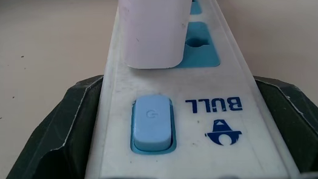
| estimated width of the blue switch at (153, 122) | 1.1 centimeters |
| the blue switch at (153, 122) long side | 1.7 centimeters |
| viewer distance to the blue switch at (153, 122) | 7.0 centimeters |
